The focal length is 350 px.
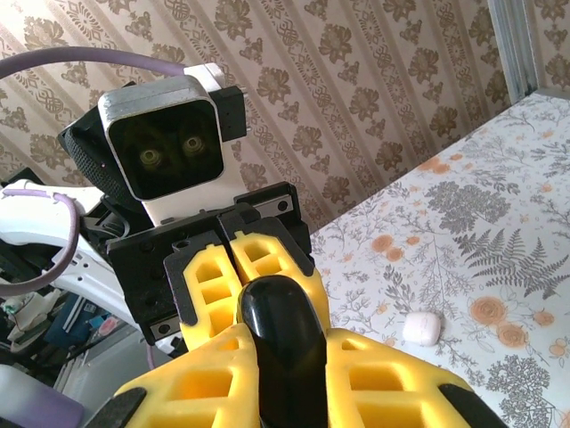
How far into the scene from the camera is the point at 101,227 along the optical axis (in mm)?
291

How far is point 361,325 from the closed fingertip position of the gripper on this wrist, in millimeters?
457

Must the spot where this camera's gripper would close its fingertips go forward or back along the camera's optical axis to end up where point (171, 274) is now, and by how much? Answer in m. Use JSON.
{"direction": "forward", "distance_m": 0.046}

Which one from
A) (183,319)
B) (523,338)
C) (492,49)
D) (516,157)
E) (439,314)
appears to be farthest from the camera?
(492,49)

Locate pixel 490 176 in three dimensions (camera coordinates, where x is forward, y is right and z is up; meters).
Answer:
(0.597, 0.351, 0.063)

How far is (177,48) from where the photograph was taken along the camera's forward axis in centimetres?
61.7

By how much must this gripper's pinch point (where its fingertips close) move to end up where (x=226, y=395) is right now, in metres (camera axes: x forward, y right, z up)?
(-0.021, -0.014, -0.002)

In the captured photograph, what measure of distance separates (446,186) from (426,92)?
233mm

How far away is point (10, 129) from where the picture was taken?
62.5 cm

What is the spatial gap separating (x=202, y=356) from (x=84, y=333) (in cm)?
107.8

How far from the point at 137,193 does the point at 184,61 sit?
1.857 feet

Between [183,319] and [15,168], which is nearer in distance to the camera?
[183,319]

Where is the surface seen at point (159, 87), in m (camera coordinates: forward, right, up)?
(0.135, -0.050, 0.049)

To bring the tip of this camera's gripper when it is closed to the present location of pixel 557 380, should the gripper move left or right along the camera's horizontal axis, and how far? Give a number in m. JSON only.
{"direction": "right", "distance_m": 0.269}

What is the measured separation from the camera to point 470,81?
2.447 feet

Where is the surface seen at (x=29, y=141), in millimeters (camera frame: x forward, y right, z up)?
(639, -479, 134)

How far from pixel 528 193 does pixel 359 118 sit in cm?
34.7

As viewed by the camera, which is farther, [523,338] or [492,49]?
[492,49]

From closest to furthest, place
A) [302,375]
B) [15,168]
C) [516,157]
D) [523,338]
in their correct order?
[302,375]
[523,338]
[516,157]
[15,168]

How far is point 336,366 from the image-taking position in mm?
70

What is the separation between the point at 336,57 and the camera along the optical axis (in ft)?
2.210

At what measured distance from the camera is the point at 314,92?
0.697 metres

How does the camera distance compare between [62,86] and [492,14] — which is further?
[492,14]

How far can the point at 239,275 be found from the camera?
14.9 cm

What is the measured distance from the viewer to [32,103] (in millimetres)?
613

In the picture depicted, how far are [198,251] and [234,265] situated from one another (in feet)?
0.057

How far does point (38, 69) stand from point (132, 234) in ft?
1.676
